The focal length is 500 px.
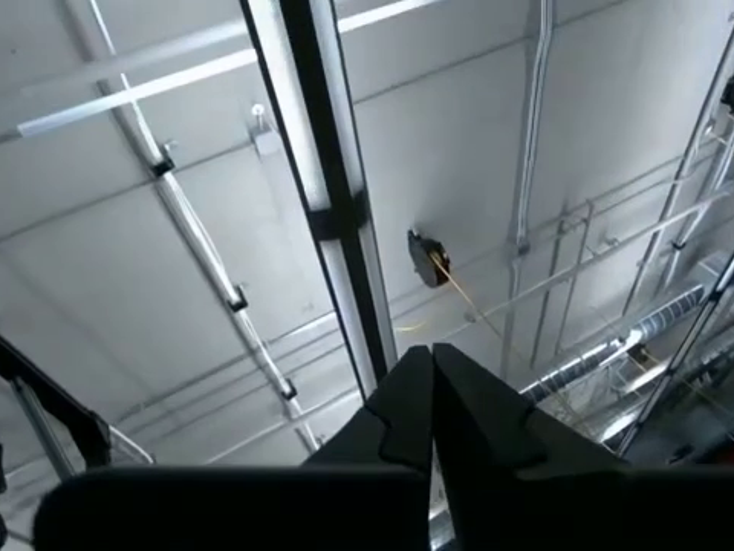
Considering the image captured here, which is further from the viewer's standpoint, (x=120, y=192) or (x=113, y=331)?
(x=113, y=331)

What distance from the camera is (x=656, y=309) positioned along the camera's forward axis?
4.72 m

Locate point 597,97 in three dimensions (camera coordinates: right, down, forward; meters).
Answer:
(1.288, -0.996, 2.722)

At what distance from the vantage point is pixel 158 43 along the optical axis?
5.228ft

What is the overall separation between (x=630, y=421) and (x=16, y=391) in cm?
550.8

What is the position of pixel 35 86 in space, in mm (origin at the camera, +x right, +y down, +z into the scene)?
(-1032, -588, 1554)

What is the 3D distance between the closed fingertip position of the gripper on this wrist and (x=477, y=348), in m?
4.07

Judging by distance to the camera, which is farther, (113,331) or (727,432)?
(727,432)

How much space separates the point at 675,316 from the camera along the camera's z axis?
465.7cm

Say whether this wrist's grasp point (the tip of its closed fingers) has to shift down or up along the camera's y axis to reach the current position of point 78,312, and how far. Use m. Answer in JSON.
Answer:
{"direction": "down", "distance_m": 0.156}

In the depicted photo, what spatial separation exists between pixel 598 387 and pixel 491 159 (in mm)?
3346

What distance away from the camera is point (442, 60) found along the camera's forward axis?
85.93 inches

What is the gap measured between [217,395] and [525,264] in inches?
89.81

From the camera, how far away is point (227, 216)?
2.30 metres

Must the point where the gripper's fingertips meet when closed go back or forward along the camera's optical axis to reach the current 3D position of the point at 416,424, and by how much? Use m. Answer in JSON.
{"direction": "back", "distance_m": 0.041}

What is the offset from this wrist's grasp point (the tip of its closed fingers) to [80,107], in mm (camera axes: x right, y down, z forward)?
(-947, -564, 1514)

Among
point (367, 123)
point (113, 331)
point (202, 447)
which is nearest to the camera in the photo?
point (367, 123)

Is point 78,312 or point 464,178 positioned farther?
point 464,178

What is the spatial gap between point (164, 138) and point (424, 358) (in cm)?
205.5

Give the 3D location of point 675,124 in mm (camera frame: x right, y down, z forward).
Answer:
(2015, -985, 3160)

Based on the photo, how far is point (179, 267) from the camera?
2.38 meters

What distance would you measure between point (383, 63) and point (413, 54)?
145 millimetres

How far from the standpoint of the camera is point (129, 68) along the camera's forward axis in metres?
1.59

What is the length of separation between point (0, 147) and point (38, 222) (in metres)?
0.33

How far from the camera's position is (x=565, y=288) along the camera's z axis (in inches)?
156.07

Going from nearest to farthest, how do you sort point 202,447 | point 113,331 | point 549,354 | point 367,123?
point 367,123 < point 113,331 < point 202,447 < point 549,354

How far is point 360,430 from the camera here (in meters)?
0.07
